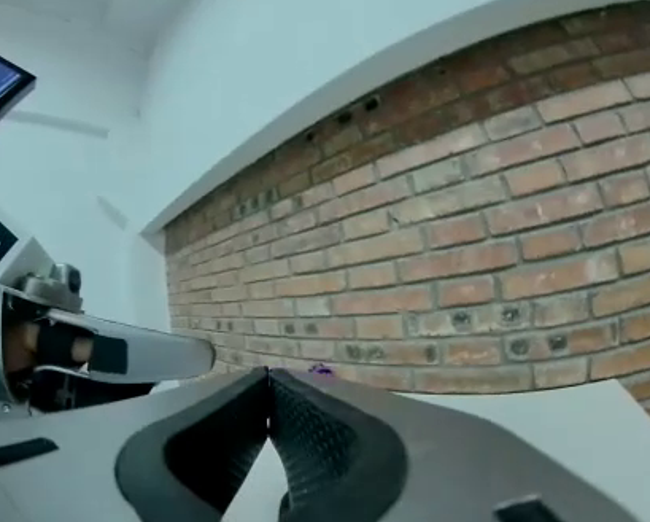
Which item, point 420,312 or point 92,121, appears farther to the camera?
point 92,121

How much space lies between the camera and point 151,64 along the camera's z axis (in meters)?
1.123

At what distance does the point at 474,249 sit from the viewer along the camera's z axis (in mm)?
448

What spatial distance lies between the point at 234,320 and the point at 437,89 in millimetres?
910

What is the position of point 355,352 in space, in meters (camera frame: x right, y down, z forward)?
(0.078, 0.221, 0.575)

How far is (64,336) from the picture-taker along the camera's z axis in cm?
7.2

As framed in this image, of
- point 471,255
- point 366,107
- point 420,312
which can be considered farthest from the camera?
point 366,107

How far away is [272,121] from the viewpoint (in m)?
0.527

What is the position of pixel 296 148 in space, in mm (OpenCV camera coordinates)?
(-76, -333, 666)

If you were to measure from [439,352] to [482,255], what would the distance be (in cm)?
20.8

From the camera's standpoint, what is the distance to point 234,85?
0.603 metres

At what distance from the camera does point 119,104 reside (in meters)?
1.046

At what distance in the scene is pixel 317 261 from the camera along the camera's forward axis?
0.635 metres

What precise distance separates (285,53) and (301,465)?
2.466 feet

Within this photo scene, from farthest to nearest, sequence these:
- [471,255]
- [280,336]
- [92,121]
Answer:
[92,121] → [280,336] → [471,255]

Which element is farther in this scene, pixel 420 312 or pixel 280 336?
pixel 280 336

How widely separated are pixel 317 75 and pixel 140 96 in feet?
5.451

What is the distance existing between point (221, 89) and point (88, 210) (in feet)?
3.473

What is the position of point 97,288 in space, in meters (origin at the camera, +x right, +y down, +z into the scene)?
(-1.210, 0.168, 0.925)

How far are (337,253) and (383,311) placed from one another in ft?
0.574

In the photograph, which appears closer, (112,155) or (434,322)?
(434,322)

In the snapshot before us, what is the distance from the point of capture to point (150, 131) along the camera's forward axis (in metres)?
1.003

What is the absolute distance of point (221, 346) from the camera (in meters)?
0.856
